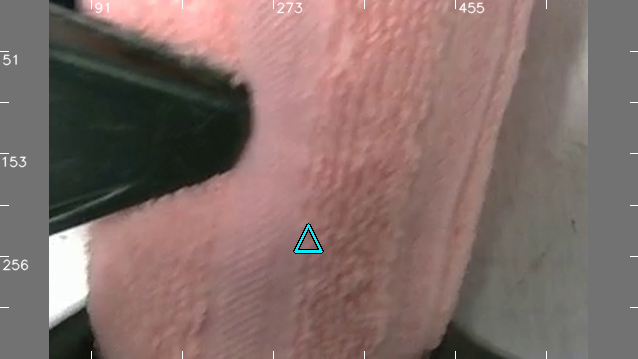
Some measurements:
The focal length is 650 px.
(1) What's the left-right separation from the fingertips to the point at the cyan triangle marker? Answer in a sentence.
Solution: The lateral offset of the point at the cyan triangle marker from the gripper fingertips is 0.8 cm right.
